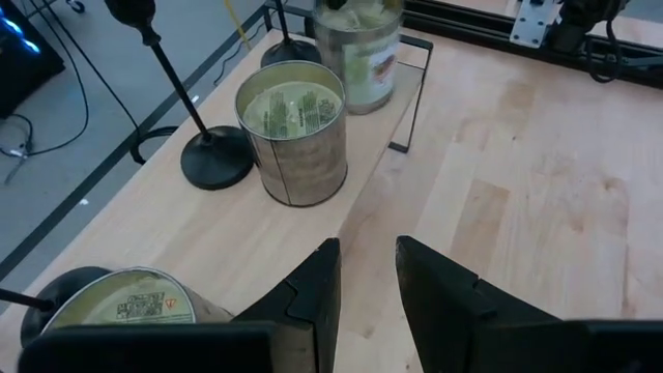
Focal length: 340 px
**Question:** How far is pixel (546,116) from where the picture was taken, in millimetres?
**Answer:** 521 millimetres.

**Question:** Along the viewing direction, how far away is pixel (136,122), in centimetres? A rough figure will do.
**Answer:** 167 centimetres.

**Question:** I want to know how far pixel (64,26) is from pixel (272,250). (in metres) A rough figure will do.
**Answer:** 2.72 metres.

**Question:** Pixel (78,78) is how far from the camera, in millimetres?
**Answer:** 1864 millimetres.

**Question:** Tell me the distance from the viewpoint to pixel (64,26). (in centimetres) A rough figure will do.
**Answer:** 212 centimetres.

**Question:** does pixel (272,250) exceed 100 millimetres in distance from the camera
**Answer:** Yes.

